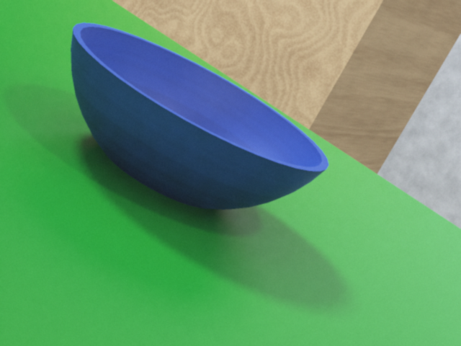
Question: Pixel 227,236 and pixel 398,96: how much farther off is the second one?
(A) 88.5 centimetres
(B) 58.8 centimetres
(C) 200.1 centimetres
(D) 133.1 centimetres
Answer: (D) 133.1 centimetres

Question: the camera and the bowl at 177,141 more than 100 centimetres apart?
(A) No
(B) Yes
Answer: (A) No

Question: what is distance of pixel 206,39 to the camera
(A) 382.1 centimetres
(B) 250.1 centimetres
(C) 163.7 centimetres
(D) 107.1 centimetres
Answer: (C) 163.7 centimetres

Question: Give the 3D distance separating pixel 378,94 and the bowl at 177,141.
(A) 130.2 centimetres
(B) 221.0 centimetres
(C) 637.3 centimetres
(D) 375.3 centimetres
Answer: (A) 130.2 centimetres

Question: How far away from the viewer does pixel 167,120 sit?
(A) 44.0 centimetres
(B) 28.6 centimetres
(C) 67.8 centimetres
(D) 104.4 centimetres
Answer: (A) 44.0 centimetres

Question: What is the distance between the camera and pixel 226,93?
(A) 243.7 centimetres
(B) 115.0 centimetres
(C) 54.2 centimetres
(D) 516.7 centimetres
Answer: (C) 54.2 centimetres

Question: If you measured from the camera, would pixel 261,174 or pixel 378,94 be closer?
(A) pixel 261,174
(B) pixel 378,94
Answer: (A) pixel 261,174

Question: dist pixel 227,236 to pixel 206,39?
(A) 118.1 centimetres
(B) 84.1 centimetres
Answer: (A) 118.1 centimetres

